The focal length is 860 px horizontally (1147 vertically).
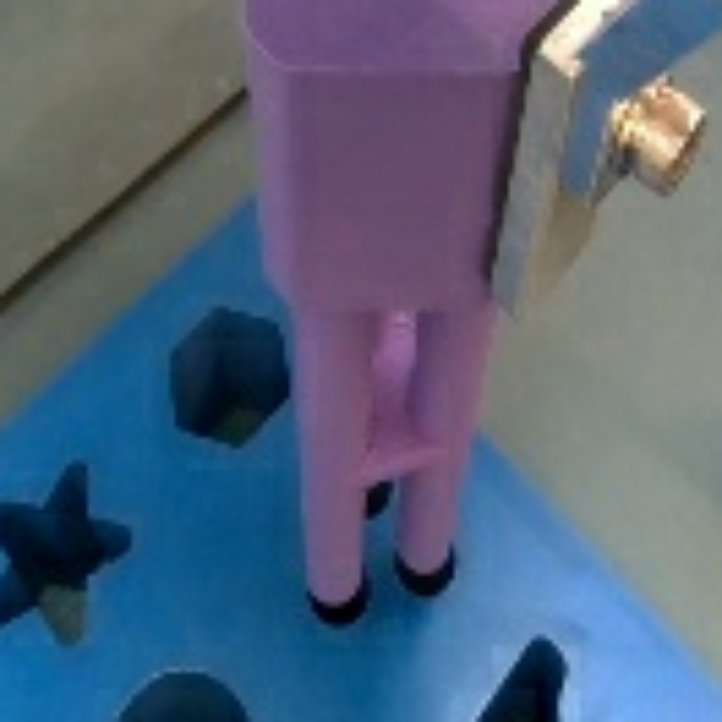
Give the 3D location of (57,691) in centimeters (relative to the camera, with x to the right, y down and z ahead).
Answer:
(-8.5, 6.9, 24.0)

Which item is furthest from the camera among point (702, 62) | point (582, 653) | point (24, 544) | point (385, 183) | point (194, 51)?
point (702, 62)

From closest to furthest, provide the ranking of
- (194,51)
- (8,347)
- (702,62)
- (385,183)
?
(385,183) < (8,347) < (194,51) < (702,62)

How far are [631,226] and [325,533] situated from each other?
227mm

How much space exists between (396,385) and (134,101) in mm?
236

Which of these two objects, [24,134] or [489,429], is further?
[24,134]

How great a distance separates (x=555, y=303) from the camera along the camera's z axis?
359 millimetres

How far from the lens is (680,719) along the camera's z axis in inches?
9.32

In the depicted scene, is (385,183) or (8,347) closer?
(385,183)

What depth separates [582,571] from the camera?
0.255 m

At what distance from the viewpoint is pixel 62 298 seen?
1.184 ft

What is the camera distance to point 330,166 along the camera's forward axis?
124mm

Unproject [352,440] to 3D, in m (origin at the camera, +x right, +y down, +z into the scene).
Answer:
(-0.002, 0.012, 0.179)

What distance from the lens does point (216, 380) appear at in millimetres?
316

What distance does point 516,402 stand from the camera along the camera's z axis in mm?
338

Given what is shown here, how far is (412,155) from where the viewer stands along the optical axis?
0.123 metres

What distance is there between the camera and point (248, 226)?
12.40 inches

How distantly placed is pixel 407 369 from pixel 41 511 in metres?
0.136

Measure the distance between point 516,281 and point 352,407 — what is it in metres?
0.048

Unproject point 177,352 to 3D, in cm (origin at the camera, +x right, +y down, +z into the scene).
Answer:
(-6.3, -0.2, 29.3)

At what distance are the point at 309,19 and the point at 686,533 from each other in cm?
24.8

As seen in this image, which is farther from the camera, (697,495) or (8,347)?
(8,347)

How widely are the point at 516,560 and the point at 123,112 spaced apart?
233 millimetres
